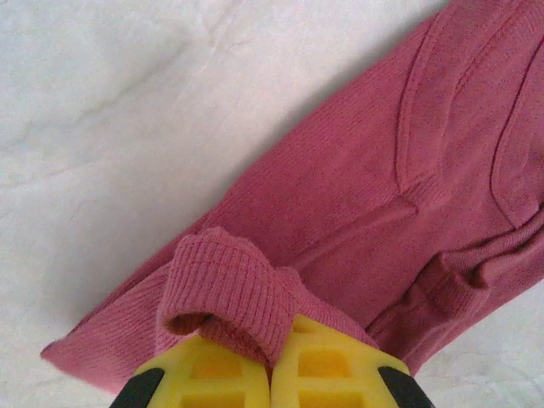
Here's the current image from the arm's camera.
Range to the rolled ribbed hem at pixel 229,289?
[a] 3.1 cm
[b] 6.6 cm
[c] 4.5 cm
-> [b]
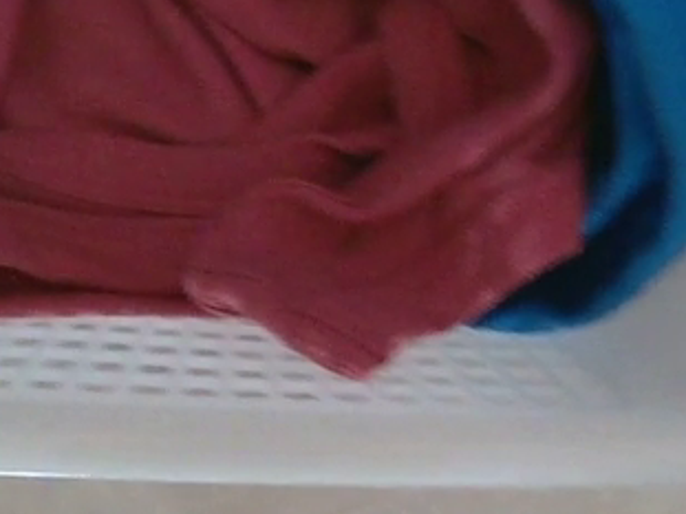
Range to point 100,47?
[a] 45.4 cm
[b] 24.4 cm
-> [b]
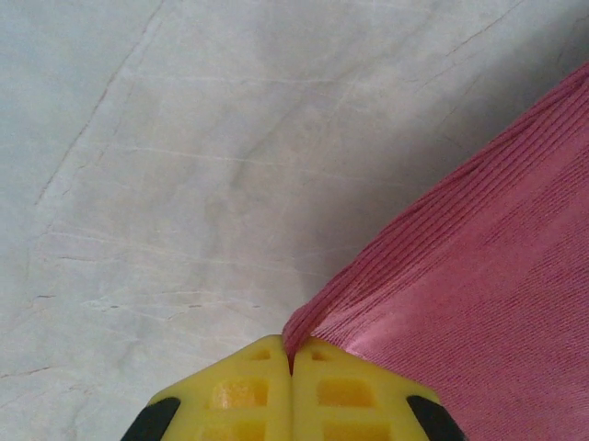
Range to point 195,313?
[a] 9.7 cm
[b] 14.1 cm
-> [b]
